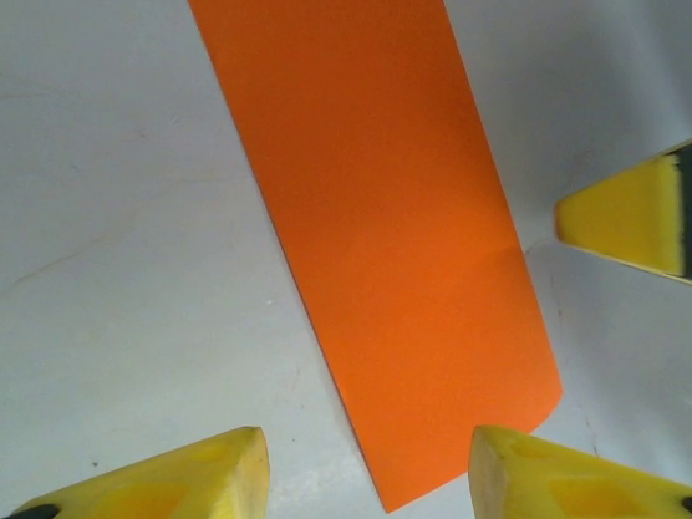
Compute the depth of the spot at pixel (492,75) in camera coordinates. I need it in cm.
approximately 21.4cm

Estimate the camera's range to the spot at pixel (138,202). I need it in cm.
approximately 14.6cm

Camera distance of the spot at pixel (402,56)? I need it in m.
approximately 0.192m

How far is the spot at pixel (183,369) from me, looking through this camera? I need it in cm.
approximately 14.9cm

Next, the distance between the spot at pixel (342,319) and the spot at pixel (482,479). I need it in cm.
approximately 9.5cm

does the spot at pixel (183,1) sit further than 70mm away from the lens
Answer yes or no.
yes

